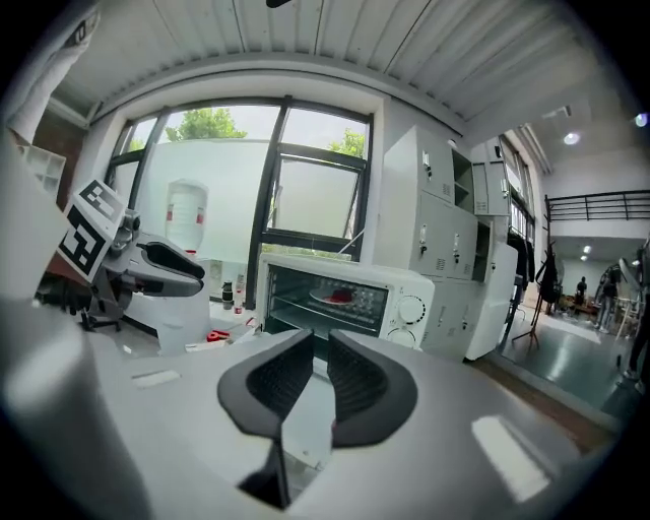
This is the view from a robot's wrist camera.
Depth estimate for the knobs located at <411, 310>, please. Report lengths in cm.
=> 23.4 centimeters
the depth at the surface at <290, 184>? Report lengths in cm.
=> 137.2 centimeters
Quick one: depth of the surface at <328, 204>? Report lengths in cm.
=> 144.9 centimeters
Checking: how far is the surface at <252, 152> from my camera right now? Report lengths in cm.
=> 120.7 centimeters
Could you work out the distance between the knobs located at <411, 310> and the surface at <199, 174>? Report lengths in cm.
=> 183.8 centimeters
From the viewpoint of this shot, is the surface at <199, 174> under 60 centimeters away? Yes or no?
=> No
